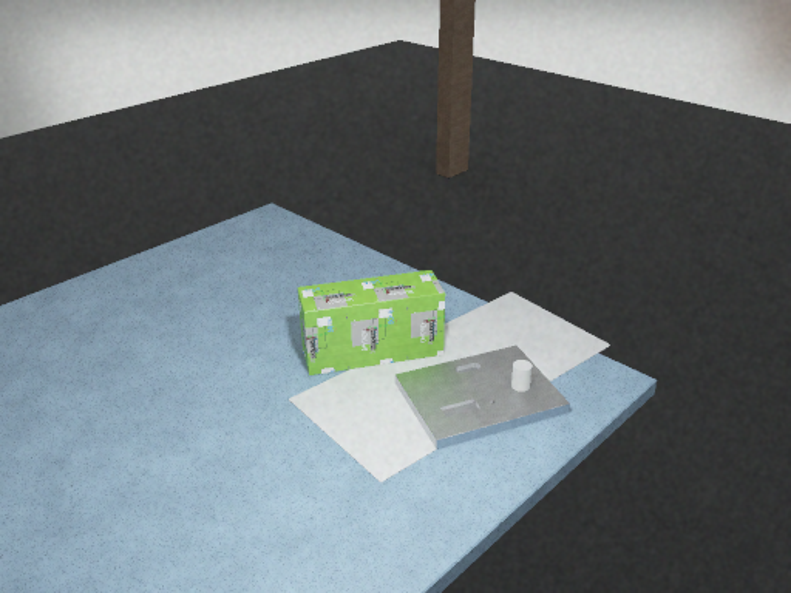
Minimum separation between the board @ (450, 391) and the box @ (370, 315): 35 millimetres
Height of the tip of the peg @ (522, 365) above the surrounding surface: 35 millimetres
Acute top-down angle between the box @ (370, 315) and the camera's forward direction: 76°
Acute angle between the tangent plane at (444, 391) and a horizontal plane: 0°
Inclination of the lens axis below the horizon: 31°
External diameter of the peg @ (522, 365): 25 millimetres
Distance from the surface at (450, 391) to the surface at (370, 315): 153 millimetres
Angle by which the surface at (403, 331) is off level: 90°
